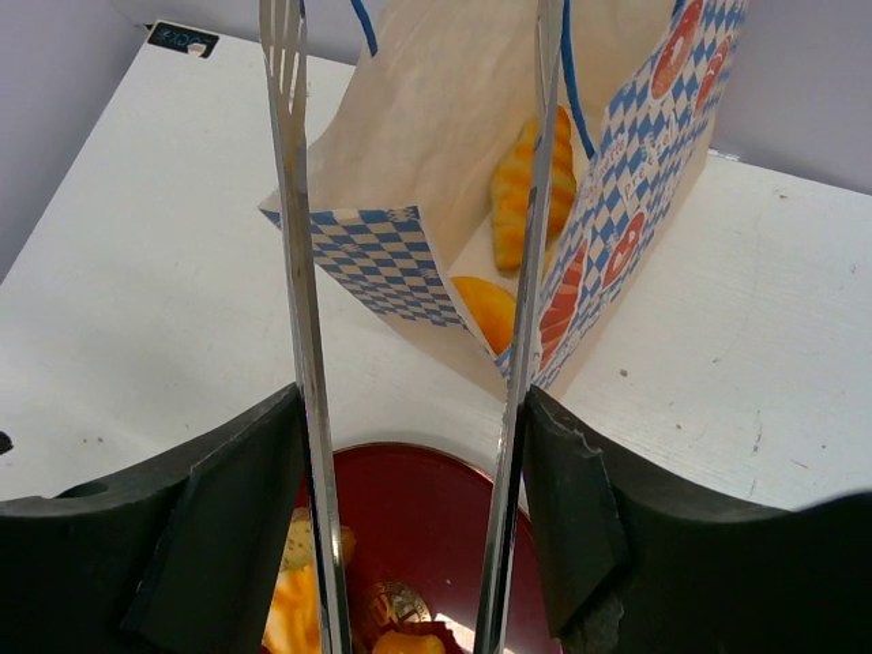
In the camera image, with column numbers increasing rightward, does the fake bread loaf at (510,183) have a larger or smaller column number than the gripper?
Larger
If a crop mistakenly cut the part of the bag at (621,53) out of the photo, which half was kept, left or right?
Left
